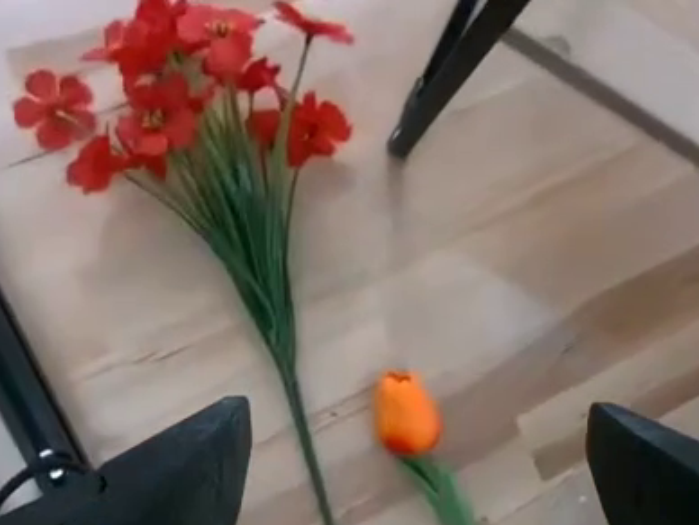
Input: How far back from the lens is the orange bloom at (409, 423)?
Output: 302 millimeters
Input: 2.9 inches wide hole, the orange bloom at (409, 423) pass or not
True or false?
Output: true
